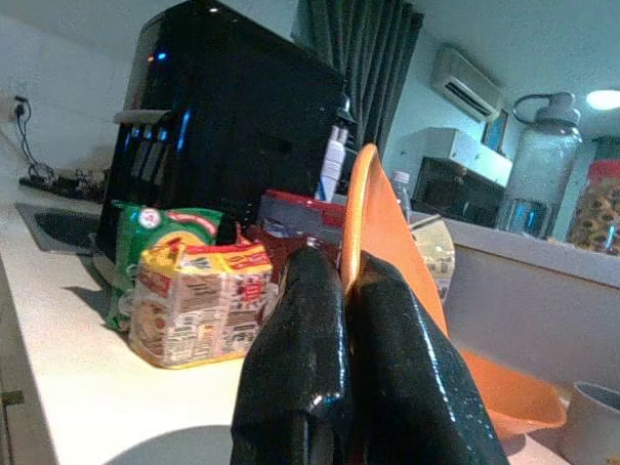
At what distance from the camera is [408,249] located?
21.0 cm

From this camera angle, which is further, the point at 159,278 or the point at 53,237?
the point at 53,237

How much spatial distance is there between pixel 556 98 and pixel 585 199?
0.611 feet

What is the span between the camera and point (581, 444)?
1.519 ft

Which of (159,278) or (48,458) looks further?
(159,278)

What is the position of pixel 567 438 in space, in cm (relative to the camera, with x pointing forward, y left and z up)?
(47.5, -29.5, -23.7)

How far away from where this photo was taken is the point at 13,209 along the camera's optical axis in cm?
102.5

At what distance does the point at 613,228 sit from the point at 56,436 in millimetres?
787

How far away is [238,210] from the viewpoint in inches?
25.81

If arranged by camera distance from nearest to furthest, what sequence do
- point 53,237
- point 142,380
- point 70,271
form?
point 142,380 < point 70,271 < point 53,237

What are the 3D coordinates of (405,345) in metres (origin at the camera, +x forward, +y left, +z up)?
(0.063, -0.014, -0.017)

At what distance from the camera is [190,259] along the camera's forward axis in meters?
0.473

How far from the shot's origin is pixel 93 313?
547 millimetres

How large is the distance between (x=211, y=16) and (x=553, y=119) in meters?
0.594

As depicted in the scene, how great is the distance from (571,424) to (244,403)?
1.809ft

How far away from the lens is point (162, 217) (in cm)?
52.2

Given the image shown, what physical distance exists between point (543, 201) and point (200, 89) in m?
0.594

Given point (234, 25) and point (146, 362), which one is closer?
point (146, 362)

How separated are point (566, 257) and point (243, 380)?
2.046 ft

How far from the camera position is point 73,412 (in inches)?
13.59

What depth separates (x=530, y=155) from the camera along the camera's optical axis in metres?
0.733

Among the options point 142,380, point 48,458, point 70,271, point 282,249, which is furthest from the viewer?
point 70,271

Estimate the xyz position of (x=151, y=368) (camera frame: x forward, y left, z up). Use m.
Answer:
(0.448, 0.172, -0.147)
